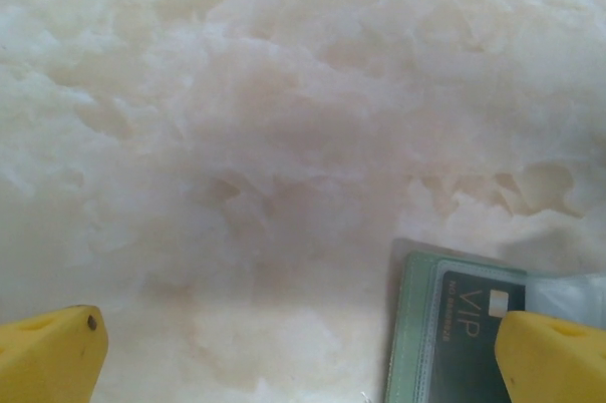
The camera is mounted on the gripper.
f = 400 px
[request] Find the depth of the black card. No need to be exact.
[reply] 7 inches
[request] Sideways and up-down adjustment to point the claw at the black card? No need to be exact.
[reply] 3 inches to the right; 3 inches down
